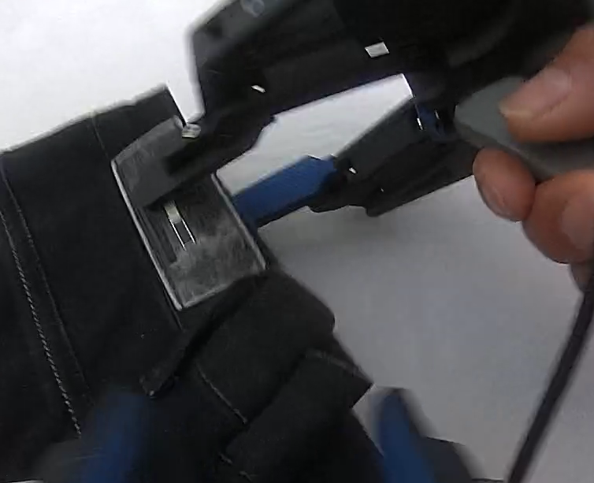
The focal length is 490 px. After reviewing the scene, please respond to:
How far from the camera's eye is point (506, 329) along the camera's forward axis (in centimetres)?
19.7

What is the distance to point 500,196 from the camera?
114 millimetres

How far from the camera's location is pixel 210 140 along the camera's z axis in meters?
0.16

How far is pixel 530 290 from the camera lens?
0.692 feet

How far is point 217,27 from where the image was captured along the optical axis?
0.403 ft

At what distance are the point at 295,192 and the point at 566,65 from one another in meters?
0.12

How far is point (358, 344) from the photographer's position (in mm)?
197

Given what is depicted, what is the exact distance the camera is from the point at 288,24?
119mm

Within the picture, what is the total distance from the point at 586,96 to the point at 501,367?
0.13 metres

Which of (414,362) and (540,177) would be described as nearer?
(540,177)

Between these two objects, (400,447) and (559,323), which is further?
(559,323)

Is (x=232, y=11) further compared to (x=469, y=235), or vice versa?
(x=469, y=235)

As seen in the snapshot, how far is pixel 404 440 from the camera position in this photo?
0.316ft

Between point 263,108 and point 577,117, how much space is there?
93 millimetres

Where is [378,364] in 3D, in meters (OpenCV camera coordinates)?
(0.033, 0.049, 0.190)

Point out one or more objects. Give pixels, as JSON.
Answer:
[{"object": "black pants", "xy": [50, 333]}]

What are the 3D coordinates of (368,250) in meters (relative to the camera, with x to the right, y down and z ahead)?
(0.034, 0.004, 0.232)

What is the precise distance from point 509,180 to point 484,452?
107 mm
